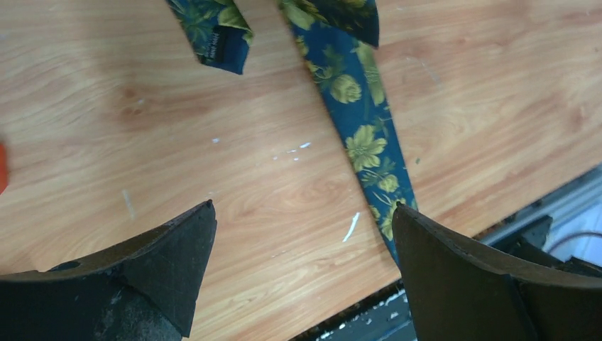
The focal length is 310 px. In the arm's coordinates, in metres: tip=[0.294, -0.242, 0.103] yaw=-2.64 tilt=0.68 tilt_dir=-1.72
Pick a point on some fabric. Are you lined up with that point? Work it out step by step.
Fabric: at (350, 95)
Spot straight below the gripper: (248, 155)
Error right in the picture: about 0.075 m
Error up in the picture: about 0.042 m
Picture right, in the arm's axes = (cos(yaw), sin(yaw)) = (cos(-2.64), sin(-2.64)) = (-0.877, -0.481)
Picture up, in the arm's axes = (-sin(yaw), cos(yaw)) = (0.481, -0.877)
Move = error right * picture right + error up * picture up = 0.075 * (-0.877, -0.481) + 0.042 * (0.481, -0.877) = (-0.046, -0.073) m
Goal = tip + move = (0.294, -0.242) + (-0.046, -0.073) = (0.248, -0.315) m
Distance to move = sqrt((-0.046)^2 + (-0.073)^2) = 0.086 m
Lined up (within 0.02 m)? 0.086 >= 0.02, so no
